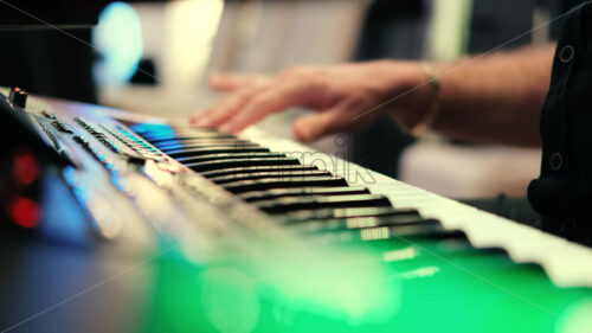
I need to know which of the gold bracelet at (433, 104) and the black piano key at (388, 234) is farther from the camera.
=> The gold bracelet.
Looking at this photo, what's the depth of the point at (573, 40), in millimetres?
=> 423 millimetres.
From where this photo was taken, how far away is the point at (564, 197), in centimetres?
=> 40.4 centimetres.
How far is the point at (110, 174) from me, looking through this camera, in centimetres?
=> 39.9 centimetres.
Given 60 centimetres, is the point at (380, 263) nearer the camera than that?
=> Yes.
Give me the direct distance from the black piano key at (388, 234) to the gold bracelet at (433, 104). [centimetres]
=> 31.5 centimetres.
